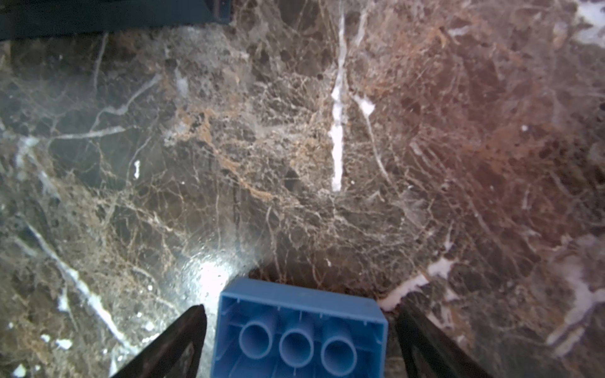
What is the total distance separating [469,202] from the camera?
9.8 centimetres

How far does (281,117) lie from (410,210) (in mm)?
76

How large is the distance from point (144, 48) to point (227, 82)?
54 mm

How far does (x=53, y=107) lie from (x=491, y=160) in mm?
236

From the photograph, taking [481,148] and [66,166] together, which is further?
[66,166]

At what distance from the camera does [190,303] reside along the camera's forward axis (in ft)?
0.356

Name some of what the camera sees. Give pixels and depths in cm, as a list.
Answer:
- single blue brick (299, 330): 8.2 cm

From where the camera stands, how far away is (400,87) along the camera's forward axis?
0.341 feet

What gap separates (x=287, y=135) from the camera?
108 mm

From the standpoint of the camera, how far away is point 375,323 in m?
0.081

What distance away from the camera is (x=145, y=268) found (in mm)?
112

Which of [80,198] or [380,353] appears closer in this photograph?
[380,353]

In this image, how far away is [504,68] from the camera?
0.100 metres

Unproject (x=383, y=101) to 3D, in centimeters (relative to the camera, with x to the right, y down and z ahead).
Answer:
(4.1, -4.3, 10.4)

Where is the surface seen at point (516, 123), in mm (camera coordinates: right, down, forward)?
(99, -31, 98)

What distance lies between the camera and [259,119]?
0.111 meters

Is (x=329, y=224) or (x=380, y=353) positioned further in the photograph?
(x=329, y=224)

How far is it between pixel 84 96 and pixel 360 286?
18.0 centimetres
